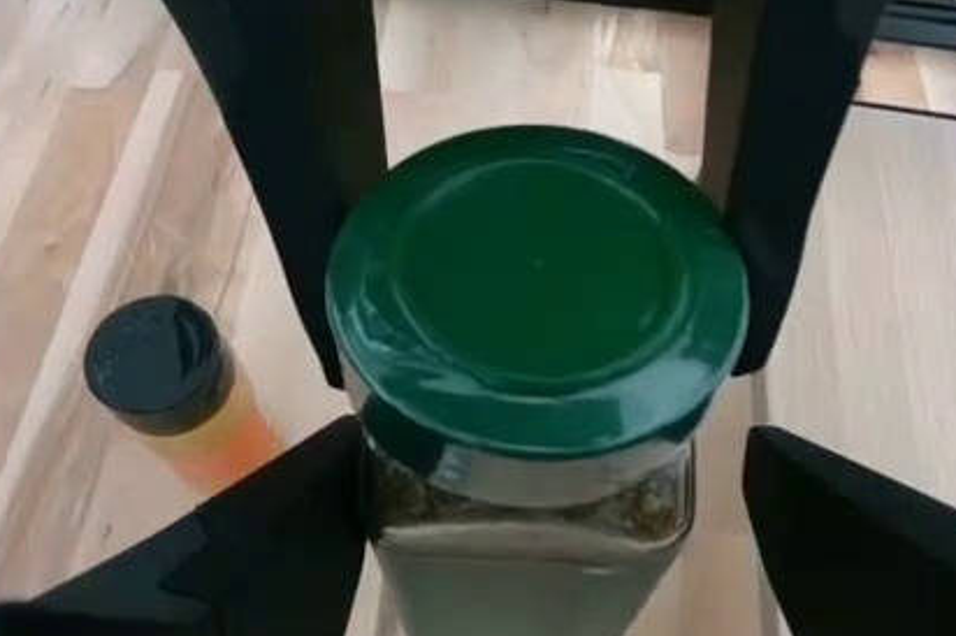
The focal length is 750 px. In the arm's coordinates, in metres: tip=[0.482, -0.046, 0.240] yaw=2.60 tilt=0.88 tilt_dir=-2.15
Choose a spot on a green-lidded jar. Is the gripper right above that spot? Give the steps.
Green-lidded jar: pixel (532, 367)
Going straight down, the gripper lands at: (565, 453)
Gap right in the picture: about -0.009 m
Gap up in the picture: about -0.006 m (as if seen from straight overhead; perspective puts the point's pixel above the landing spot)
Picture right, in the arm's axes = (cos(yaw), sin(yaw)) = (cos(2.60), sin(2.60)) = (-0.857, 0.516)
Picture up, in the arm's axes = (-sin(yaw), cos(yaw)) = (-0.516, -0.857)
Move = gap right * picture right + gap up * picture up = -0.009 * (-0.857, 0.516) + (-0.006) * (-0.516, -0.857) = (0.011, 0.000) m
New position = tip + move = (0.482, -0.046) + (0.011, 0.000) = (0.493, -0.046) m
Length of the move = sqrt(0.011^2 + 0.000^2) = 0.011 m
Lined up (within 0.02 m)? 0.011 < 0.02, so yes
